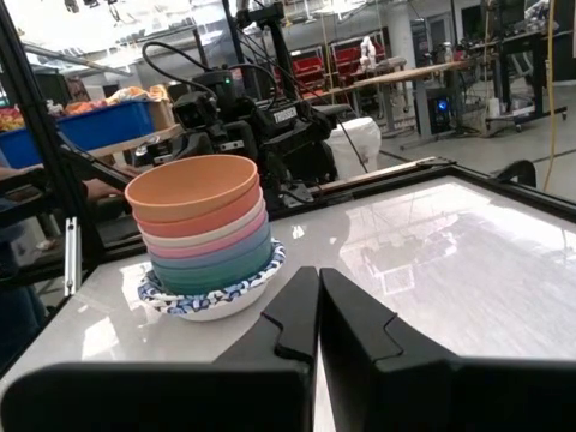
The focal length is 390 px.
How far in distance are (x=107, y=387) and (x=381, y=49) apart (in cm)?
561.8

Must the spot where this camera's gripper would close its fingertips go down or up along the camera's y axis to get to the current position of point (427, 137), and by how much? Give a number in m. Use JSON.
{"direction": "up", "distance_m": 0.946}

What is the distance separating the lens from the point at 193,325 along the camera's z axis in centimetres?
48.6

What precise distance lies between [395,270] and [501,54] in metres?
4.77

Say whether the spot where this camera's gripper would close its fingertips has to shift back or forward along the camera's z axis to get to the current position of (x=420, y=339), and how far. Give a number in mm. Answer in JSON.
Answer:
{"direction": "back", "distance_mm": 43}

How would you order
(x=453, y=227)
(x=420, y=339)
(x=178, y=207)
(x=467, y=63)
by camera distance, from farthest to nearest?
(x=467, y=63), (x=453, y=227), (x=178, y=207), (x=420, y=339)

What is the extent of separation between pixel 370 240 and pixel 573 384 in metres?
0.58

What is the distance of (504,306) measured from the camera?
40.1 cm

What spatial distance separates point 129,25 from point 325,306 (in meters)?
5.33

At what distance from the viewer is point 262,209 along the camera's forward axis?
1.551ft

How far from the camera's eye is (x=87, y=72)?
179.18 inches

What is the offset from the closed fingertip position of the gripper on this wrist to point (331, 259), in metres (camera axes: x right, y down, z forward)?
(0.056, 0.045, 0.464)

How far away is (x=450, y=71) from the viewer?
15.007ft

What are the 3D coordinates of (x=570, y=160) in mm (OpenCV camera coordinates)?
(2150, -424, 3019)

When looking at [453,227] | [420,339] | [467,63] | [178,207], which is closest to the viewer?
[420,339]

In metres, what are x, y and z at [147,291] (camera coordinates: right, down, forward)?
(-0.167, 0.089, 0.458)

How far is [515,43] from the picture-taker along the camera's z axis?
4322 millimetres

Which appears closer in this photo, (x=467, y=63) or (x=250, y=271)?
(x=250, y=271)

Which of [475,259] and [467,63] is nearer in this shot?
[475,259]

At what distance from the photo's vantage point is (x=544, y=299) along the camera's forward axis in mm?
398

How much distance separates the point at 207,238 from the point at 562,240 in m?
0.43

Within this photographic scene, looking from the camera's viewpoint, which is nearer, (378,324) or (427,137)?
(378,324)

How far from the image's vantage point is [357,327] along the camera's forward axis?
0.07 metres

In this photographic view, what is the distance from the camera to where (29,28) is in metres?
4.19

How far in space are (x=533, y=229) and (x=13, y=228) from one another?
92.5 cm

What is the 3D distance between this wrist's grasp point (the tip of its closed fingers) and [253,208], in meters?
0.35

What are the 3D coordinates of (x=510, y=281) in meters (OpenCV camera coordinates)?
(0.247, 0.073, 0.439)
